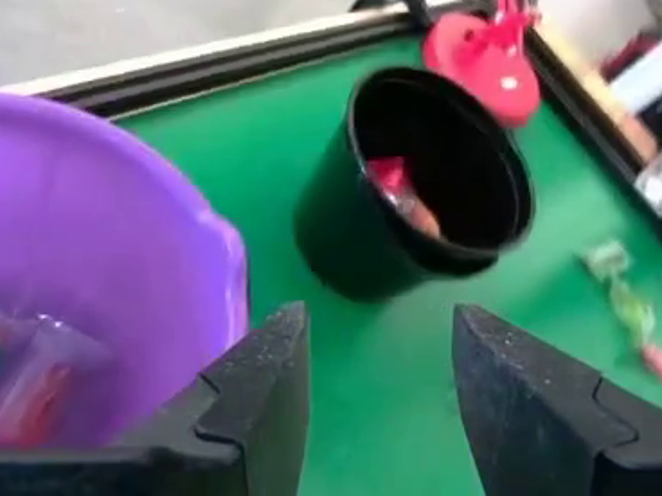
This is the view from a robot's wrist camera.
The lateral offset of the black cup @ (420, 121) from the gripper fingertips is 2 inches to the right.
For the fingertips to be even with the black cup, the arm must advance 13 inches.
